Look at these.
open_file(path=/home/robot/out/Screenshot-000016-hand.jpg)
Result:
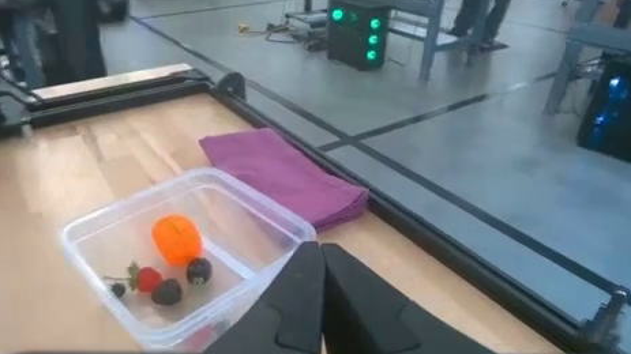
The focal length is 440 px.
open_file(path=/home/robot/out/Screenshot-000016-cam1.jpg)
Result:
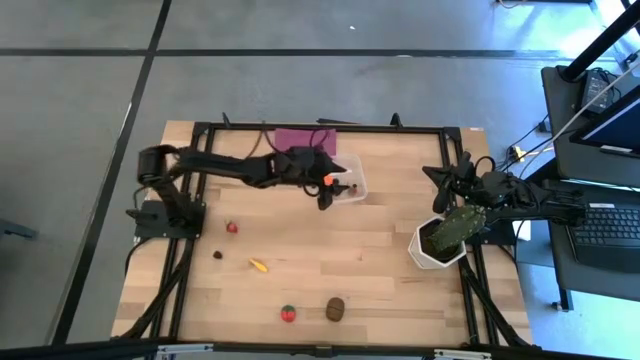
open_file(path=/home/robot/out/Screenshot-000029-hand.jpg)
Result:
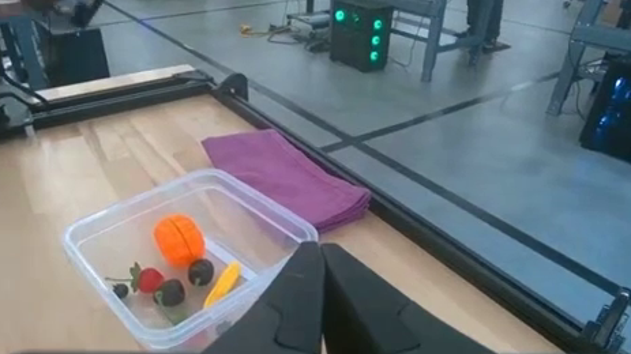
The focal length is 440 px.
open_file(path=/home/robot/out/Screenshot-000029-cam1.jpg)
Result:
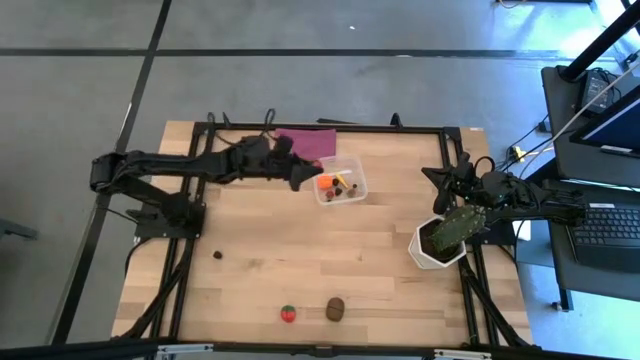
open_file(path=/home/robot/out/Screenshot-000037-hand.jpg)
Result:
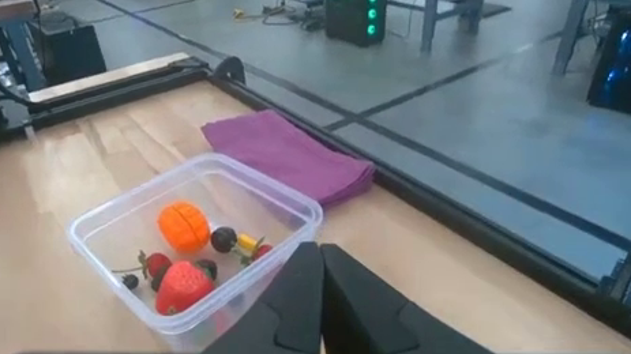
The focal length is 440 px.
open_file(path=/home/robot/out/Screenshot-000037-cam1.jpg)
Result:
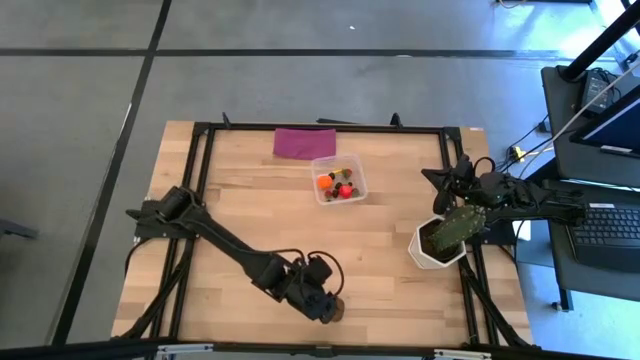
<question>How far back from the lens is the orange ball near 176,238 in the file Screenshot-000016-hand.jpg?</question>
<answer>399mm</answer>
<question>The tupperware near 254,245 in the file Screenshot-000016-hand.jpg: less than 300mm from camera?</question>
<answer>no</answer>
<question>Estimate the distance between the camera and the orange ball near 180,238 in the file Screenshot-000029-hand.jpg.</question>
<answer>400mm</answer>
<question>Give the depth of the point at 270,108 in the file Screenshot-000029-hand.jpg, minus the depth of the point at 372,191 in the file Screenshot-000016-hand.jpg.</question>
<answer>2415mm</answer>
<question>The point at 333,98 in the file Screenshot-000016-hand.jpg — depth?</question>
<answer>3092mm</answer>
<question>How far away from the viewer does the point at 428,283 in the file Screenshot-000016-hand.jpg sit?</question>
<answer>426mm</answer>
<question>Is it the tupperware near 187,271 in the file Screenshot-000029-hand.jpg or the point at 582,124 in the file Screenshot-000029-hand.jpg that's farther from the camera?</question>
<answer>the point at 582,124 in the file Screenshot-000029-hand.jpg</answer>
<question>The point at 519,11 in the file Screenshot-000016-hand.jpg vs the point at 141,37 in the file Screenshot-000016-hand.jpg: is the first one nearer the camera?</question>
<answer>no</answer>
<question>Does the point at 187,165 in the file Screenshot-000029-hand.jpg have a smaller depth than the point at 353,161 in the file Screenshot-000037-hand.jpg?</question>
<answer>no</answer>
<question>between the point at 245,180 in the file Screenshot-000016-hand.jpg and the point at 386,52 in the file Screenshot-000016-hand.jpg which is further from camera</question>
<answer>the point at 386,52 in the file Screenshot-000016-hand.jpg</answer>
